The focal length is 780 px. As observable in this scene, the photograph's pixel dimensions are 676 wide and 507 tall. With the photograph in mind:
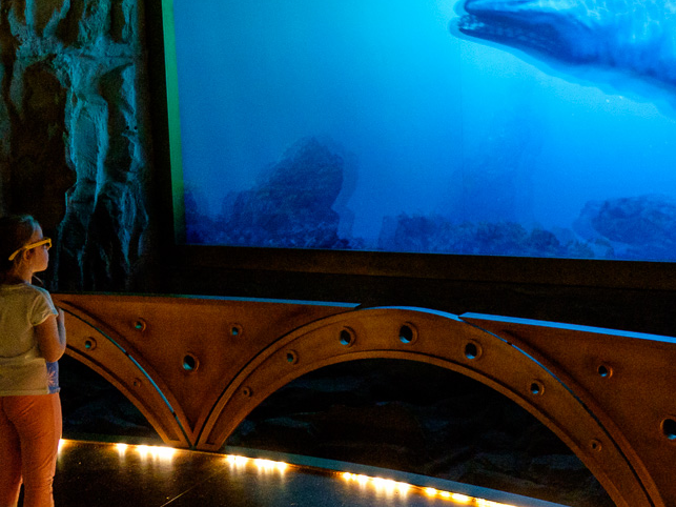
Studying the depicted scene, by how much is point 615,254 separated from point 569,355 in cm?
341

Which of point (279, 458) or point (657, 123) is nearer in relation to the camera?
point (279, 458)

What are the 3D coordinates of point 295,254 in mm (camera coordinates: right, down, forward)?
(-335, -4, 6386)

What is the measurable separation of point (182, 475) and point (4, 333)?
1283 millimetres

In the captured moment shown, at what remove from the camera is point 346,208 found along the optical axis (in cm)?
697

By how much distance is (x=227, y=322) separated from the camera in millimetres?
3604

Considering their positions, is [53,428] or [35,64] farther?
[35,64]

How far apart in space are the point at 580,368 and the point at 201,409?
1.81 m

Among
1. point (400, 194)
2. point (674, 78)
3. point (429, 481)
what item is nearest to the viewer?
point (429, 481)

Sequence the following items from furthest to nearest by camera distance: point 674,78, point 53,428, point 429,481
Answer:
point 674,78, point 429,481, point 53,428

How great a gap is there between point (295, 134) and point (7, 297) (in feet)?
15.2

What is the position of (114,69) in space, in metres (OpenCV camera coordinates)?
(-1.86, -1.54, 6.53)

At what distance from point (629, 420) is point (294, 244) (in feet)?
15.8

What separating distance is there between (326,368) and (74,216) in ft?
8.19

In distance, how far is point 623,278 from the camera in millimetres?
5161

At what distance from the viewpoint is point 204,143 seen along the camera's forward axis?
7.01 m

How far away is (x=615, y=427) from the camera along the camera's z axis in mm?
2724

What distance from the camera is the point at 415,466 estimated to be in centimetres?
538

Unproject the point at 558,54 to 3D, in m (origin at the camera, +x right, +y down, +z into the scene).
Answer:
(1.77, -1.60, 6.04)

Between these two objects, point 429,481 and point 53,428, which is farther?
point 429,481

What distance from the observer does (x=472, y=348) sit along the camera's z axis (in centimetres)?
300

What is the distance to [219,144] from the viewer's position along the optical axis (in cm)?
703

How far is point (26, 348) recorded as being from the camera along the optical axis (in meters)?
2.52
